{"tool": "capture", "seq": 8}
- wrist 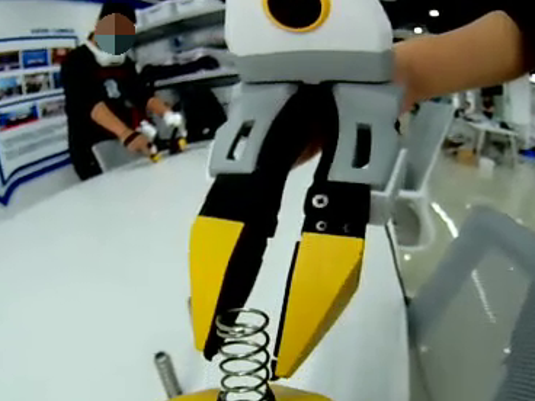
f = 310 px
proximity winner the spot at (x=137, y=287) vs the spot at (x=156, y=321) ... the spot at (x=156, y=321)
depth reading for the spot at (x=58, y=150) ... 211.7 cm
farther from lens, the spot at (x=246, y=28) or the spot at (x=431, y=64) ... the spot at (x=431, y=64)
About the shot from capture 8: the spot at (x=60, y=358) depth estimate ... 27.0 cm
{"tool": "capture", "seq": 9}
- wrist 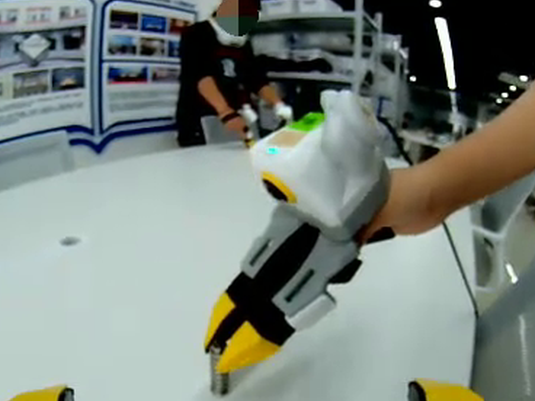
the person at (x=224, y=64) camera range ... 146.9 cm
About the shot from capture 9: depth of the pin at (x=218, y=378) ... 21.4 cm
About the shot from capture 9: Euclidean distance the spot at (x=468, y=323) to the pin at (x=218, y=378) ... 33.5 cm
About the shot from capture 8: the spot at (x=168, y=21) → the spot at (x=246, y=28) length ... 266.7 cm
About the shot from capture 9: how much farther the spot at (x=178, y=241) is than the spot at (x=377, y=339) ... 18.5 cm
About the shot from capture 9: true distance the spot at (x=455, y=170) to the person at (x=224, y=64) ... 147.7 cm
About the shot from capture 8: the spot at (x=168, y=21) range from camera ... 220.5 cm
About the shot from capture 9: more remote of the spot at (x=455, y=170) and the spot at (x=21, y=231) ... the spot at (x=21, y=231)
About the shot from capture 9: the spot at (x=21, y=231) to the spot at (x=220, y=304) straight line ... 51.4 cm
